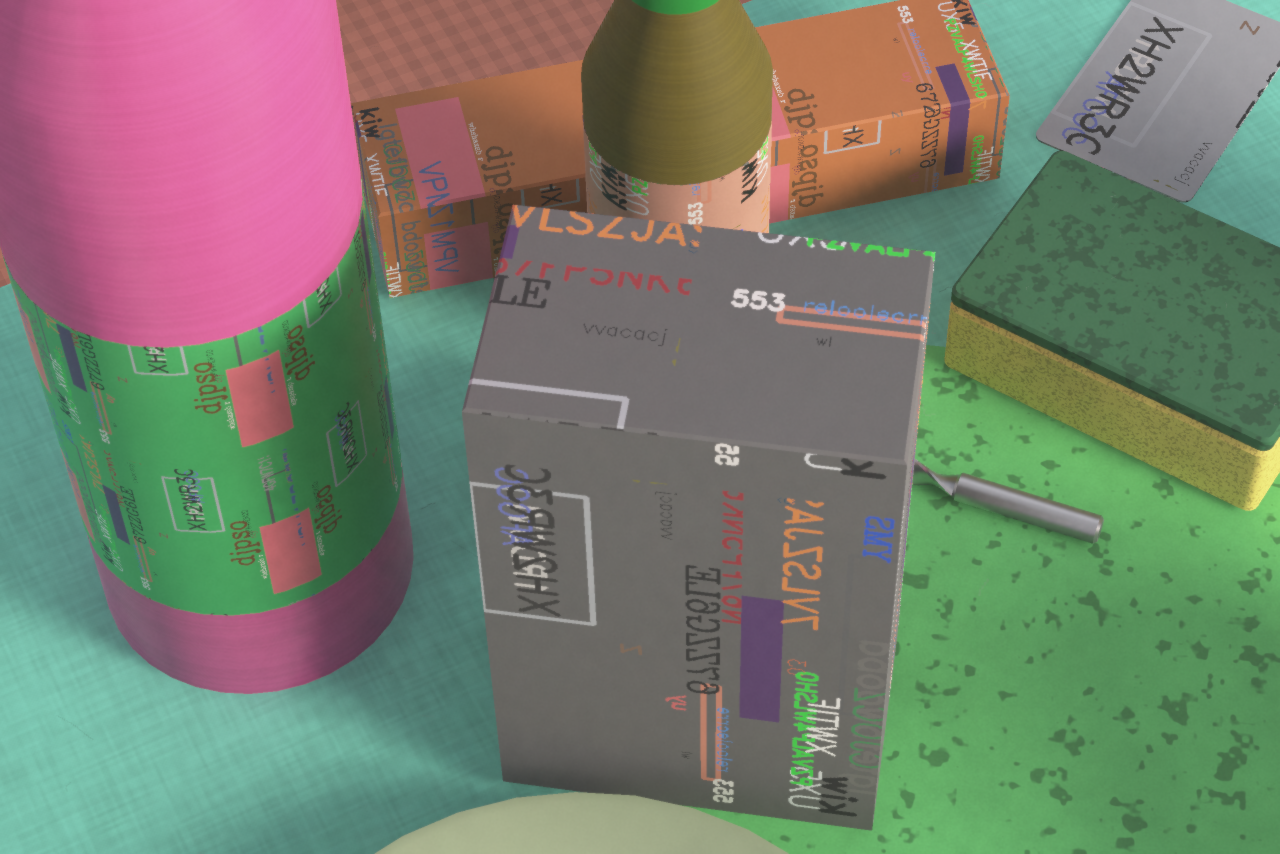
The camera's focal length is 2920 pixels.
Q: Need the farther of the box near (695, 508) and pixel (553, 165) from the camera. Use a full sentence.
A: Comparing how far the box near (695, 508) and pixel (553, 165) are from the camera, the farther is pixel (553, 165).
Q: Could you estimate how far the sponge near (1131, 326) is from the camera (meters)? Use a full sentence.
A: The camera is separated from the sponge near (1131, 326) by 0.828 m.
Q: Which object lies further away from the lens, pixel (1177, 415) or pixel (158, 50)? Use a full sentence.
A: Of pixel (1177, 415) and pixel (158, 50), the more distant from the viewpoint is pixel (1177, 415).
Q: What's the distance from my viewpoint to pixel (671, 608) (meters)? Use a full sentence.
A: The distance between the lens and pixel (671, 608) is 0.701 m.
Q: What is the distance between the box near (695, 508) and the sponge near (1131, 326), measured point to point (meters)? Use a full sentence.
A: The box near (695, 508) and the sponge near (1131, 326) sit about 0.211 m from each other.
